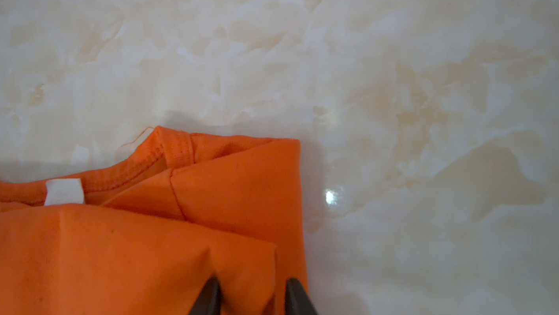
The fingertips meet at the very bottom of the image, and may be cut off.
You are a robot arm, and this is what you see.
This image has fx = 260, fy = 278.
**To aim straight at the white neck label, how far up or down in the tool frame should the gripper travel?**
I'd say 0.5 cm up.

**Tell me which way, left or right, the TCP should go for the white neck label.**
Easy: left.

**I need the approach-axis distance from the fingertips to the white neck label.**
5.3 cm or so.

